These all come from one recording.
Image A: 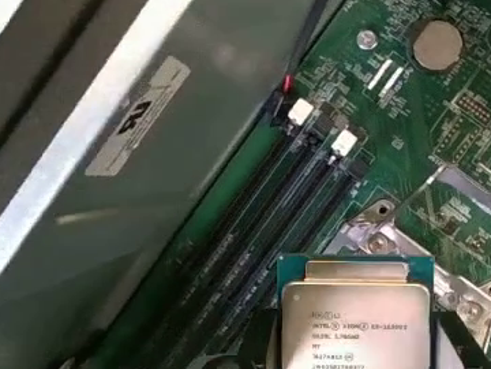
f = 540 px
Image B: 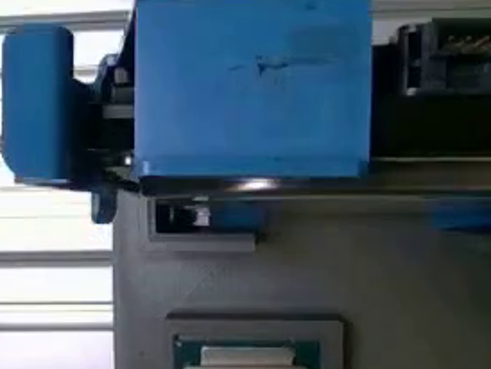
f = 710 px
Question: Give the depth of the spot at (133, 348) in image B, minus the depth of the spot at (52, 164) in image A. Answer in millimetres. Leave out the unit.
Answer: 155

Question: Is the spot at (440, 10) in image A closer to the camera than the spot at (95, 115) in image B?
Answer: No.

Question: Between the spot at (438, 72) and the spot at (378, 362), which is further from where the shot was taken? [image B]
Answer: spot at (378, 362)

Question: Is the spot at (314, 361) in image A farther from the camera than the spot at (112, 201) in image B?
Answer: Yes.

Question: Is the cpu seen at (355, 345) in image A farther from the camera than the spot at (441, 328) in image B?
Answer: No.

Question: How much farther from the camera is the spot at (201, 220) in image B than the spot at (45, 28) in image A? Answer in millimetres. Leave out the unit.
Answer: 150

